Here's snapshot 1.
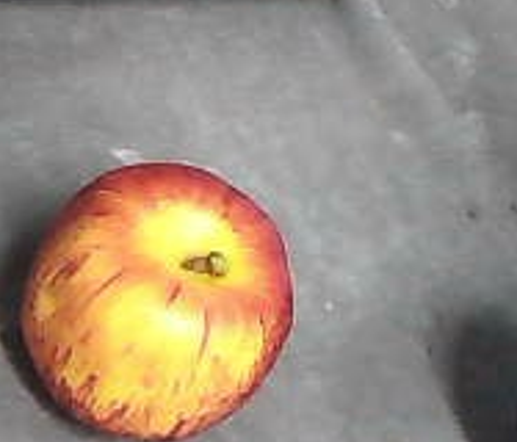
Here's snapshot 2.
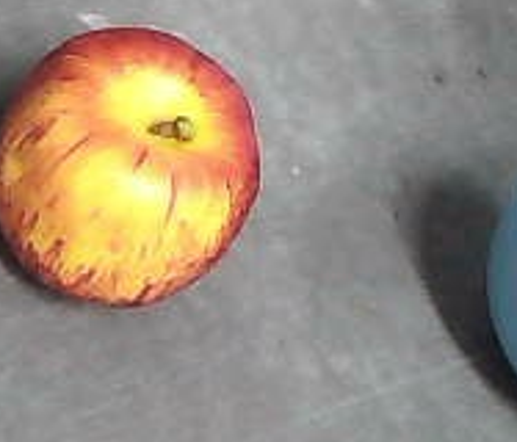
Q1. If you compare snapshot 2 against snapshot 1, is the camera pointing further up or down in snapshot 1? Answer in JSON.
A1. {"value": "up"}

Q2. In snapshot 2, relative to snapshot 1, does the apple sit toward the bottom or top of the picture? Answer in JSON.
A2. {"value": "top"}

